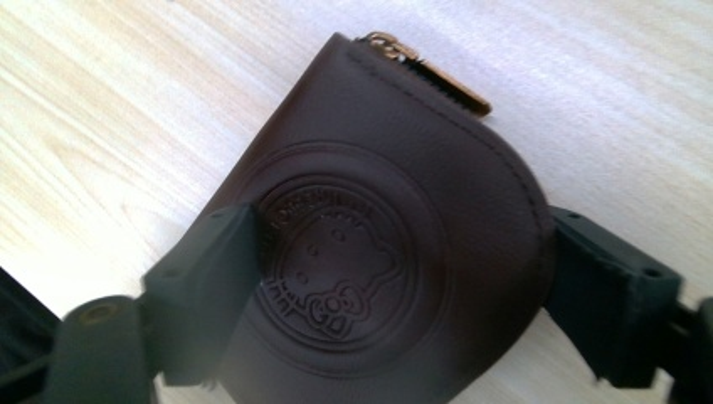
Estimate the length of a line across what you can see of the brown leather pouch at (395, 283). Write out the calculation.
Actual span ≈ 8.3 cm
Endpoints: (237, 165), (497, 360)
Span in pixels = √((497 - 237)² + (360 - 165)²) = 325 px
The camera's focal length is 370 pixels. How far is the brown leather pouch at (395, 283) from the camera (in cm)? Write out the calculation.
Depth = focal length · actual span / span in pixels = 370 · 8.3 / 325 = 9.4 cm
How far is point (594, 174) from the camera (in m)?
0.099
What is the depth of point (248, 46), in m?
0.118
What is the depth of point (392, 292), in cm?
9.2
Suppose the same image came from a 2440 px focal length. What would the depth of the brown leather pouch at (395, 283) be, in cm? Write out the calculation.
Depth = focal length · actual span / span in pixels = 2440 · 8.3 / 325 = 62.3 cm
